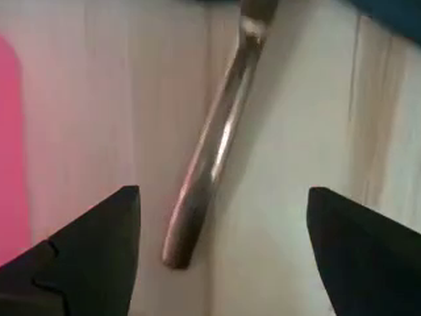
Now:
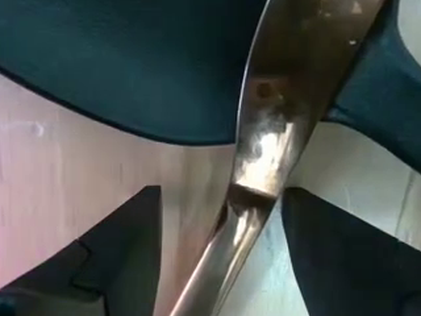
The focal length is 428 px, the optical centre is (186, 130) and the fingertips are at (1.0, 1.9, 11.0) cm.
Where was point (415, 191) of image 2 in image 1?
[362, 32]
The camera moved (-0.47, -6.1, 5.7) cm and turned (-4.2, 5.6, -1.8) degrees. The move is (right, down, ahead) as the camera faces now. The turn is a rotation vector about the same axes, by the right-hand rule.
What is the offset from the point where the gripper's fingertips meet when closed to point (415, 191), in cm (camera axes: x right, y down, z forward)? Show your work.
Same point in image 1: (362, 32)
Lens distortion: small
Corrected for the turn = (362, 32) rotated by (4.2, -5.6, 1.8) degrees = (321, 7)
Shift in y = 7 − 191 = -184 px
Pixels from centre = 7 − 130 = -123 px
Depth = (focal length × move down − pixels from centre × move ahead) ÷ shift = (428 × (-6.1) − (-123) × 5.7) ÷ (-184) = (-2610.8 − (-701.1)) ÷ (-184) = -1909.7 ÷ (-184) = 10.4 cm
Right of the camera = (x − centre x) × depth ÷ focal length = (415 − 186) × 10.4 ÷ 428 = 5.6 cm
Down from the camera = (y − centre y) × depth ÷ focal length = (191 − 130) × 10.4 ÷ 428 = 1.5 cm
From the fingertips = (right, down, depth) − fingertips = (5.6, 1.5, 10.4) − (1.0, 1.9, 11.0) = (4.6, -0.4, -0.6) cm
Between the fingers? maybe
